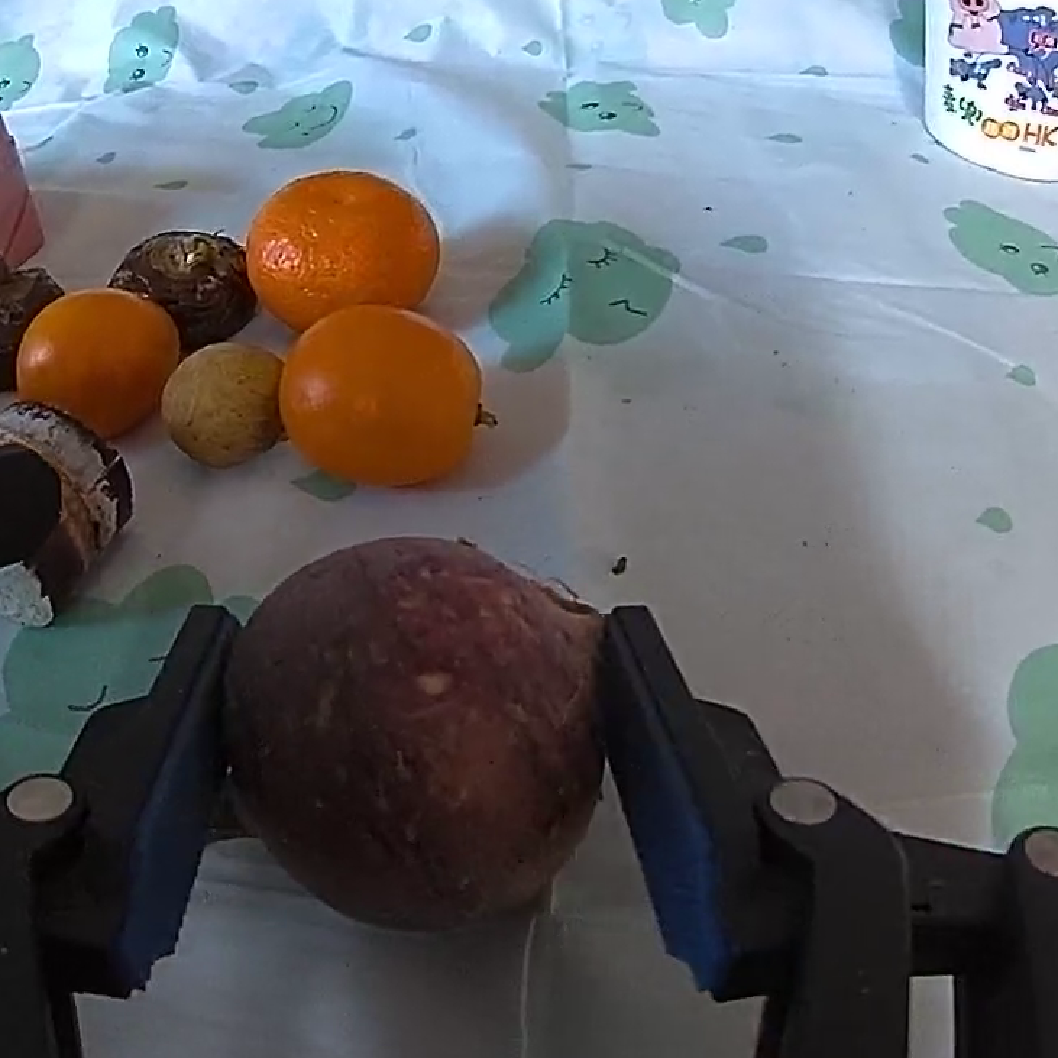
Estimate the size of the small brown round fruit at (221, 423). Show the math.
True span ≈ 2.6 cm
Edge pixels: (220, 468), (223, 342)
Apparent span = √((223 - 220)² + (468 - 342)²) = 126 px
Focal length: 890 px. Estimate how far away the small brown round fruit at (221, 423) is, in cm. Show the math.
Distance from the camera = focal length × true span / apparent span = 890 × 2.6 / 126 = 18.4 cm
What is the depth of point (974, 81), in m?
0.270
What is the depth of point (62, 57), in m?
0.440
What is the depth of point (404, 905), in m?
0.089
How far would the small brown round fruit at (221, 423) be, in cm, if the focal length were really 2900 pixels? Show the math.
Distance from the camera = focal length × true span / apparent span = 2900 × 2.6 / 126 = 59.8 cm
